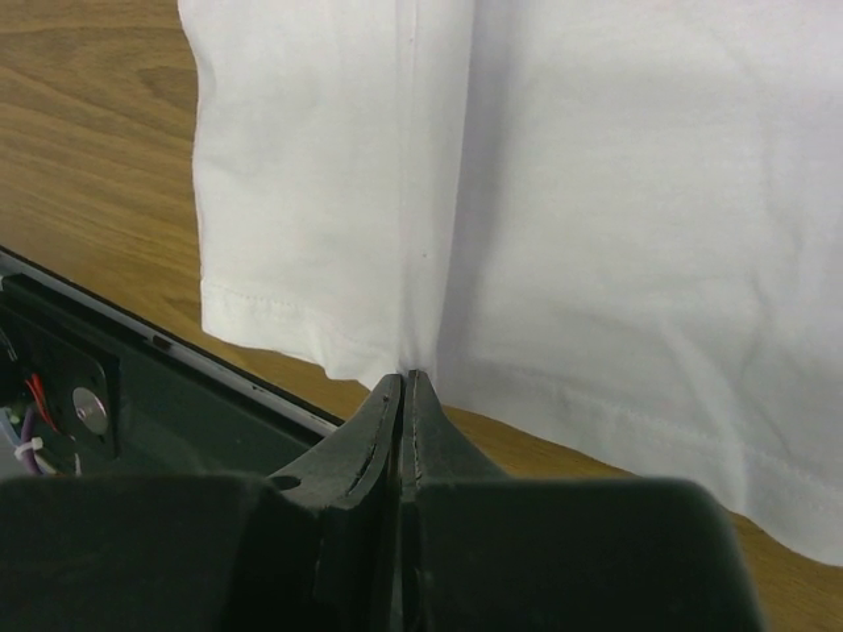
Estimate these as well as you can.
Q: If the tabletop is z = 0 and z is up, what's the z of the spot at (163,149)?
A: 0mm.
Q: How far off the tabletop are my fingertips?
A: 28mm.
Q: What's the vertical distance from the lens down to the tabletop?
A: 144mm.
